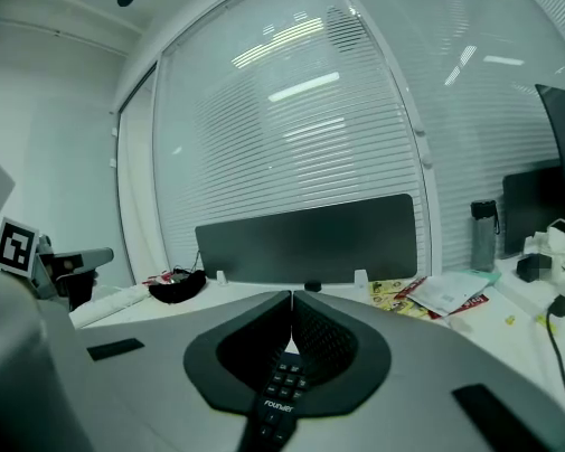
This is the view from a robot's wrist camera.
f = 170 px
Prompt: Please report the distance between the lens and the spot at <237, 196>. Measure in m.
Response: 0.623 m.

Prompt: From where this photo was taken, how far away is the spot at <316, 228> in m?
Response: 0.485 m.

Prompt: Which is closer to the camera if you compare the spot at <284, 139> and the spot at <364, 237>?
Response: The spot at <364, 237>.

